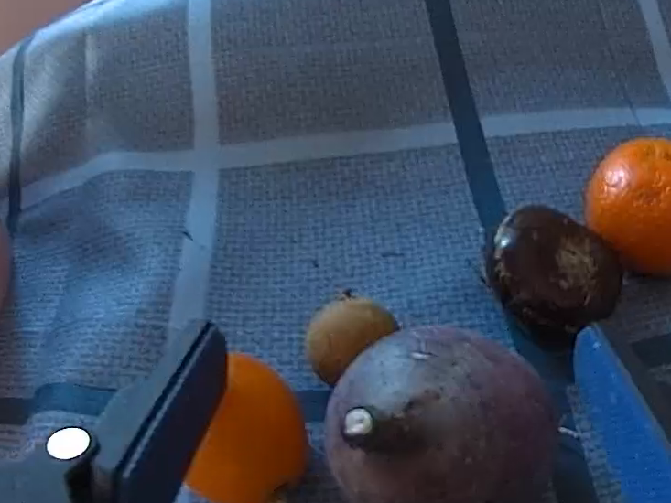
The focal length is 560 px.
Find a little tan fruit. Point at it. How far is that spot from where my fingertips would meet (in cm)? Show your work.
Where the fingertips would meet: at (398, 330), depth ~ 13.1 cm
Little tan fruit: at (348, 337), depth ~ 14.1 cm
Forward = object depth - fingertip depth = 14.1 - 13.1 = 1.0 cm
Right of the fingertips ~ -1.3 cm
Down from the fingertips ~ 0.5 cm
Distance = sqrt(forward**2 + right**2 + down**2) = sqrt(1.0**2 + (-1.3)**2 + 0.5**2) = 1.7 cm
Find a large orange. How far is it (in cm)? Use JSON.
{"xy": [654, 204], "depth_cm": 15.6}
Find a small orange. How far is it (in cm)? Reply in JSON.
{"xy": [247, 433], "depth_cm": 11.2}
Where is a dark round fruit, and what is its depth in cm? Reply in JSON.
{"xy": [554, 277], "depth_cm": 14.4}
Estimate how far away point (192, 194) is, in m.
0.204
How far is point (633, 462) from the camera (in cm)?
7.8
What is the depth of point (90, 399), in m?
0.137
